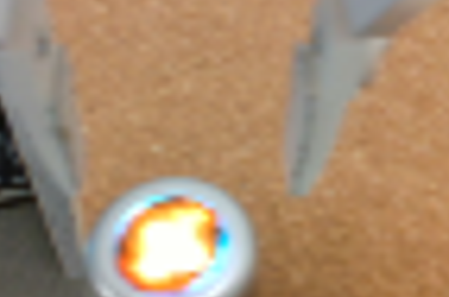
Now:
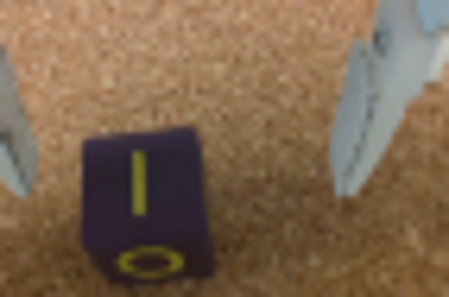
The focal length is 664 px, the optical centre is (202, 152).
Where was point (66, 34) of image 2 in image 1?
[438, 237]
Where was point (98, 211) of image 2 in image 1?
out of view
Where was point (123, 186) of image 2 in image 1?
out of view
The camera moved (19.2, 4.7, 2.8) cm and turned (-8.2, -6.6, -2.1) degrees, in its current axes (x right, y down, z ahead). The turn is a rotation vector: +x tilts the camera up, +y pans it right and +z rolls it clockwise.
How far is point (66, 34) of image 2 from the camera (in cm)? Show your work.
Match in image 1: (438, 237)
Lens distortion: small
Corrected for the turn = (438, 237) rotated by (8.2, 6.6, 2.1) degrees = (524, 154)
Disparity in x = 524 - 66 = 458 px
Pixels from centre = 524 - 202 = 322 px
Depth = (focal length · move right - pixels from centre · move ahead) / disparity = (664 · 19.2 - 322 · 2.8) / 458 = (12748.8 - 901.6) / 458 = 11847.2 / 458 = 25.9 cm
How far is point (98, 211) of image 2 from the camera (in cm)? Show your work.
Match in image 1: out of view, so can't triangulate
Depth by eye ≈ 18.3 cm
